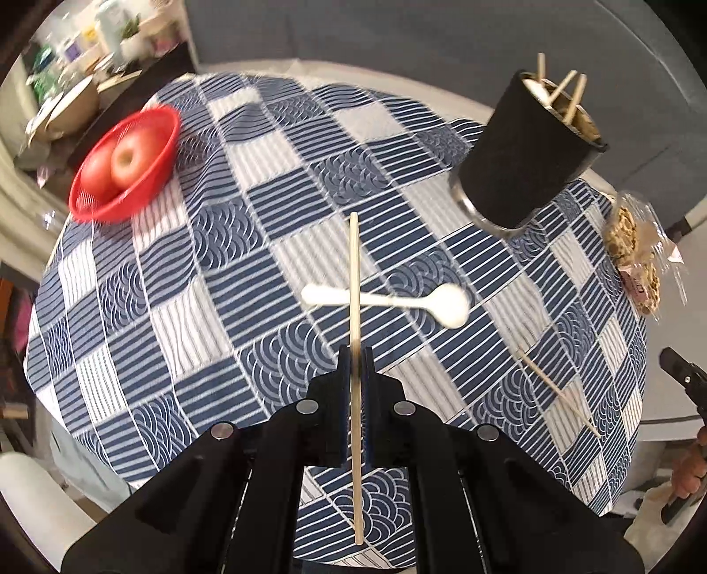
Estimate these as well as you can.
[INFO] closer to viewer pixel (x=161, y=315) vs pixel (x=486, y=111): pixel (x=161, y=315)
[INFO] line length pixel (x=188, y=300) to pixel (x=486, y=111) (centimetres): 51.5
[INFO] pixel (x=458, y=150) vs pixel (x=188, y=300) closest: pixel (x=188, y=300)
[INFO] Euclidean distance pixel (x=288, y=240) to pixel (x=161, y=315) (centimetres): 14.7
